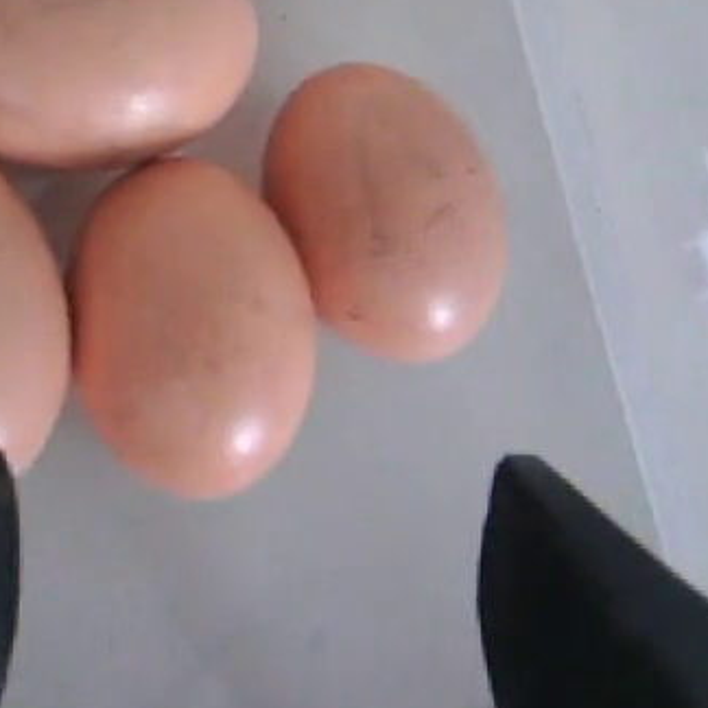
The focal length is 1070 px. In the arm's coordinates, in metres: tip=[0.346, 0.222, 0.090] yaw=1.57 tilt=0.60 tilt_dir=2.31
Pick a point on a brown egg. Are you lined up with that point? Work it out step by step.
Brown egg: at (77, 33)
Going straight down, the gripper lands at: (24, 419)
Error right in the picture ≈ -0.005 m (measured in the arm's xy plane; from this camera angle, the point appears right of the landing spot)
Error up in the picture ≈ 0.065 m
Picture right, in the arm's axes = (cos(yaw), sin(yaw)) = (cos(1.57), sin(1.57)) = (0.001, 1.000)
Picture up, in the arm's axes = (-sin(yaw), cos(yaw)) = (-1.000, 0.001)
Move = error right × picture right + error up × picture up = -0.005 × (0.001, 1.000) + 0.065 × (-1.000, 0.001) = (-0.065, -0.005) m
Target = tip + move = (0.346, 0.222) + (-0.065, -0.005) = (0.281, 0.217) m
Distance to move = √((-0.065)² + (-0.005)²) = 0.065 m
Lined up (within 0.02 m)? 0.065 ≥ 0.02, so no
